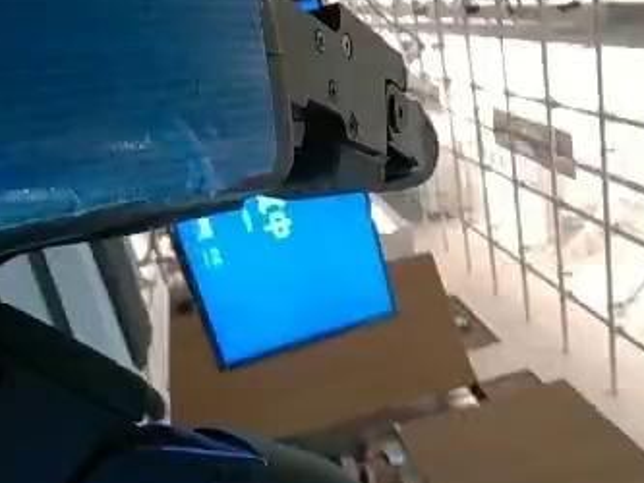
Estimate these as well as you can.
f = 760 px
The spot at pixel (180, 337) and the spot at pixel (111, 281): which of them is farther from the lens?

The spot at pixel (180, 337), I'd say.

what is distance of the spot at pixel (337, 317) to the camera
Roughly is fine.

That's 1.4 m.

Depth reading at the spot at pixel (343, 242)? Roughly is fine.

The spot at pixel (343, 242) sits about 1.3 m away.

Please estimate how far the spot at pixel (339, 236) lies from the spot at pixel (180, 337). Roughly is fine.

The distance is about 2.9 m.

I want to know how far the spot at pixel (339, 236) is from the camera. Roughly is fine.

The camera is 1.3 m from the spot at pixel (339, 236).

I'd like the distance from the camera to the spot at pixel (292, 290). Roughly is fine.

Roughly 1.3 m from the viewpoint.

Along the viewing direction, how far away is the spot at pixel (349, 269)? Roughly is fine.

It's roughly 1.3 m from the lens.

